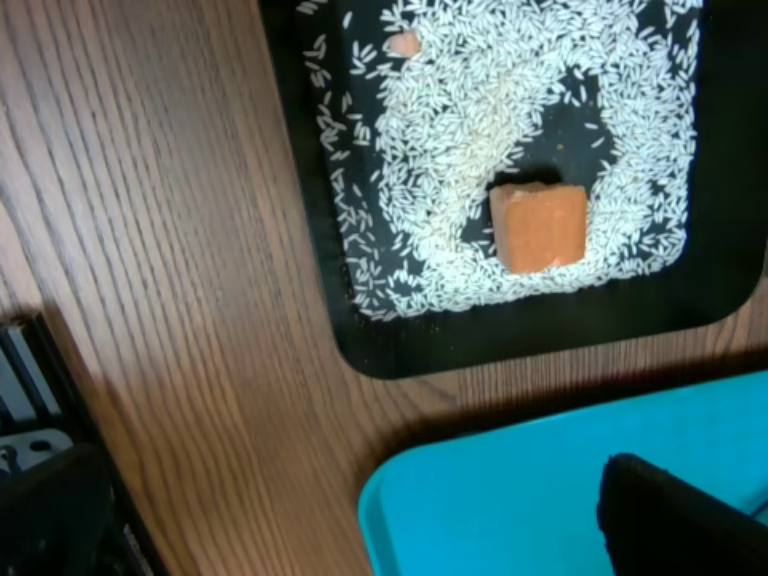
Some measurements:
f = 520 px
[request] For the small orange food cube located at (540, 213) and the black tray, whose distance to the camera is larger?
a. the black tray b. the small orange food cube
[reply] a.
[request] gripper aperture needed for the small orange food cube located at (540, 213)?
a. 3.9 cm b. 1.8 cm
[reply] a.
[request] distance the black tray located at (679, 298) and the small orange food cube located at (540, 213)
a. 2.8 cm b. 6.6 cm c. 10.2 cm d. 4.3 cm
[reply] c.
